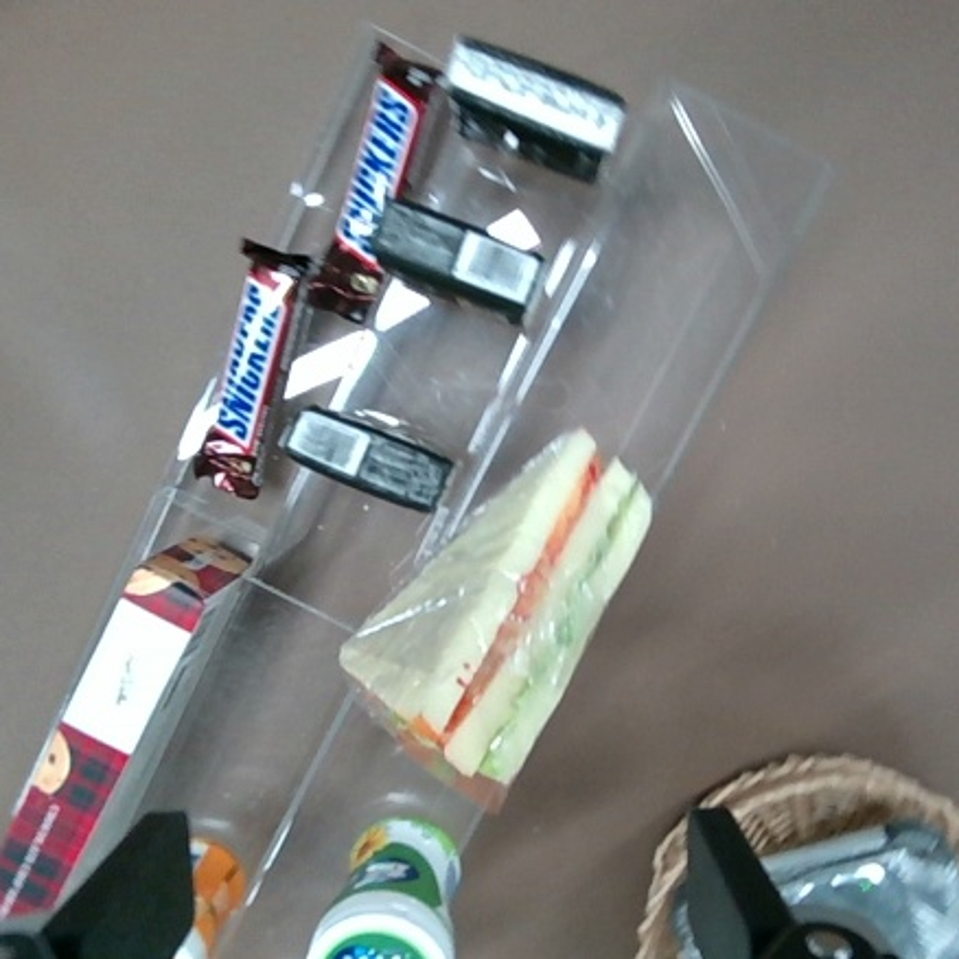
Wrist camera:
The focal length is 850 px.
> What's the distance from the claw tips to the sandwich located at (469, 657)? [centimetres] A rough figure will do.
Around 13 centimetres
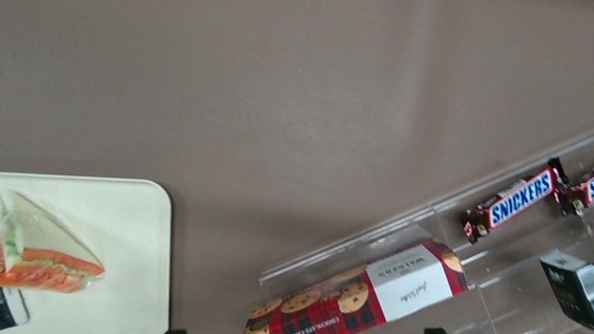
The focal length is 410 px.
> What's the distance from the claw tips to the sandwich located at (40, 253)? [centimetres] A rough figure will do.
Around 41 centimetres
